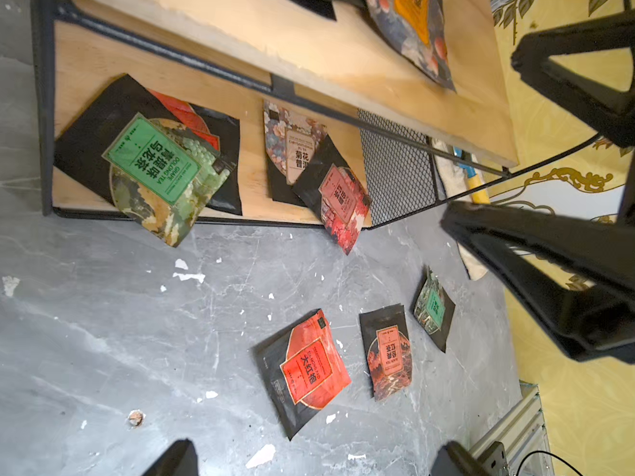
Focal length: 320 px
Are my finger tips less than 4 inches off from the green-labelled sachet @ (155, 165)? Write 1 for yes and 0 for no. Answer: 0
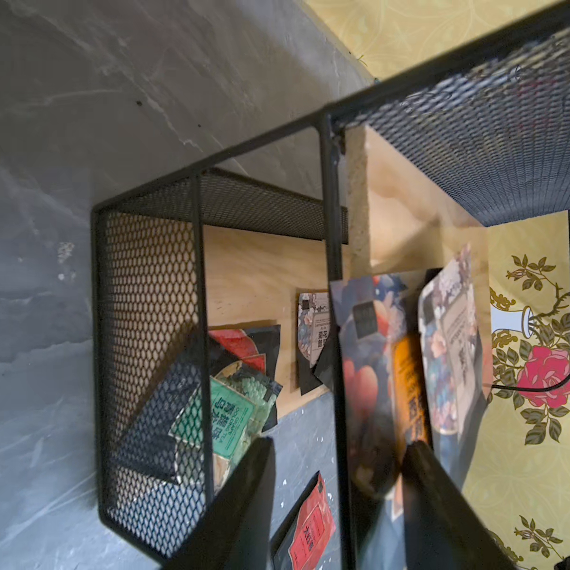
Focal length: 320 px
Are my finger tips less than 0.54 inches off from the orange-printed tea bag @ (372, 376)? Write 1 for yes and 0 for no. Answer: 0
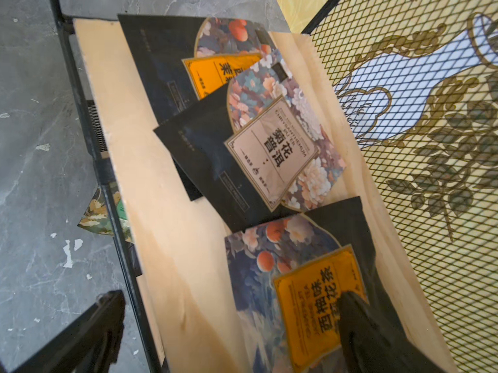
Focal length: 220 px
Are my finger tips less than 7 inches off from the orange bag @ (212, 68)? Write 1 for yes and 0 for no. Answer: 1
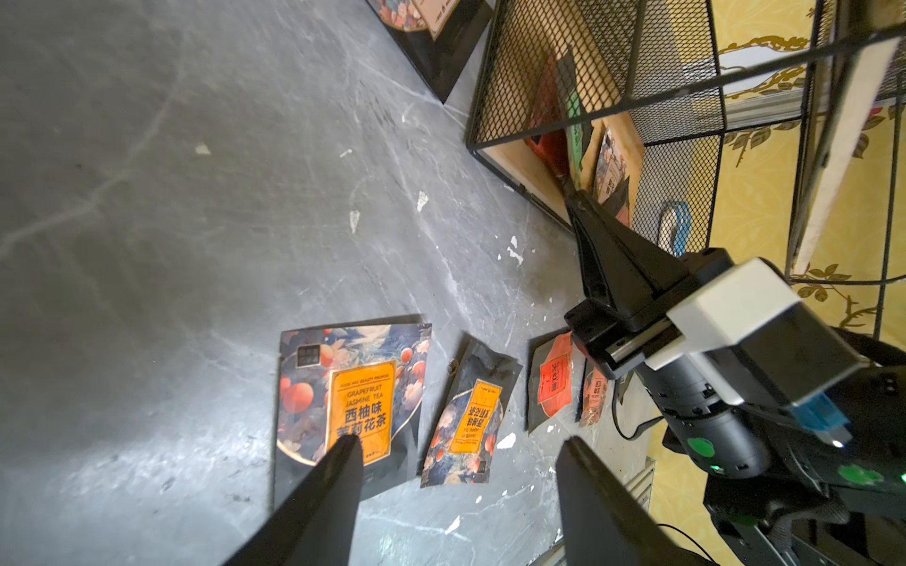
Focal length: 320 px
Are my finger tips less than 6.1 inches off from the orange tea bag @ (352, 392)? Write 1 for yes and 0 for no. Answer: 1
